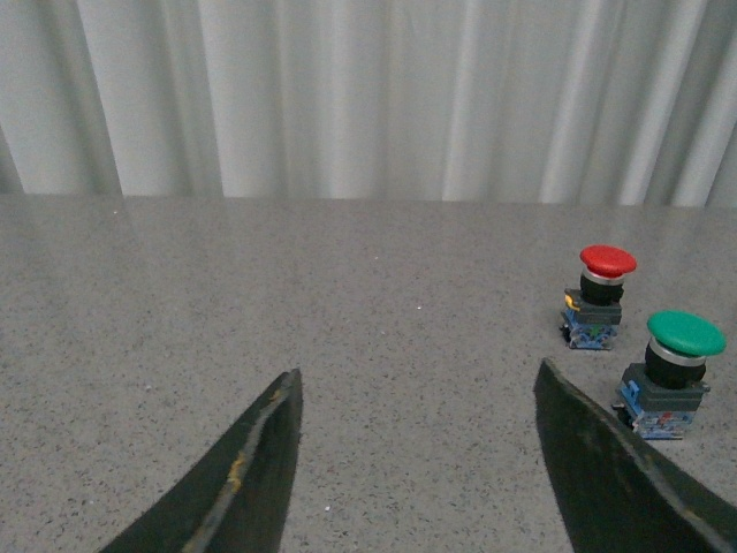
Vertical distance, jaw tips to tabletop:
15.6 cm
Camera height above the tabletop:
22.4 cm
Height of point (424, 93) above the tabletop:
14.5 cm
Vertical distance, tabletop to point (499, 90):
15.0 cm
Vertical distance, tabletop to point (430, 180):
2.8 cm
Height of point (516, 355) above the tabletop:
0.0 cm
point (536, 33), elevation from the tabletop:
21.9 cm
